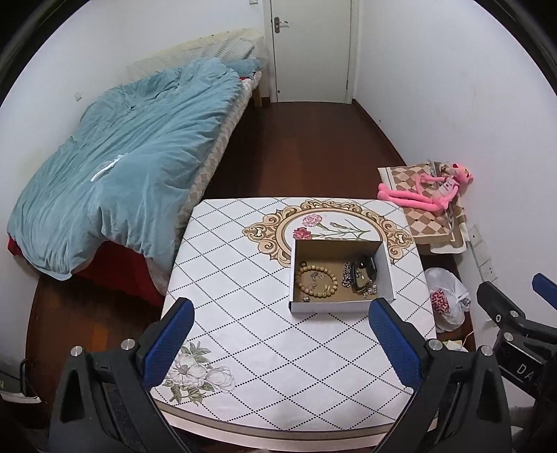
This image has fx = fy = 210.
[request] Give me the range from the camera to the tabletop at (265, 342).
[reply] approximately 0.35 m
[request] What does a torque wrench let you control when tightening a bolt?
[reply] It lets you control how much turning force is applied to the bolt.
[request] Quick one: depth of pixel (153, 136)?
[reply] approximately 0.59 m
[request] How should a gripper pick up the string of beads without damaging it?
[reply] Pinch it gently and lift it slowly straight up so that it doesn't snag on the other items or snap.
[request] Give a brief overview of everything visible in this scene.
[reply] A white table with a diamond grid and floral designs stands in a bedroom, with an open box of beads and other small items on it. A bed with a light blue cover is on the left, a closed door is at the back, and a pink toy lies on a checkered seat on the right. Black robotic parts reach in from the lower edges and the right side.
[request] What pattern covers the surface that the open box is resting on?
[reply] It is white with a grid of dark diagonal lines, plus floral decorations.
